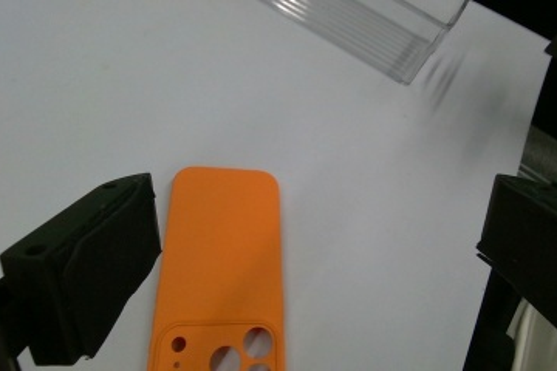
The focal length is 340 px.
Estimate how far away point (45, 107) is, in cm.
25.2
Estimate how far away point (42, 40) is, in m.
0.28
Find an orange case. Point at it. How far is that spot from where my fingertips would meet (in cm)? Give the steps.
Where the fingertips would meet: at (328, 191), depth ≈ 11.2 cm
Orange case: at (220, 289), depth ≈ 20.5 cm
Forward = object depth - fingertip depth = 20.5 - 11.2 = 9.3 cm
Right of the fingertips ≈ -5.8 cm
Down from the fingertips ≈ 6.2 cm
Distance = sqrt(forward^2 + right^2 + down^2) = sqrt(9.3^2 + (-5.8)^2 + 6.2^2) = 12.6 cm
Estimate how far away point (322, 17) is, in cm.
37.9
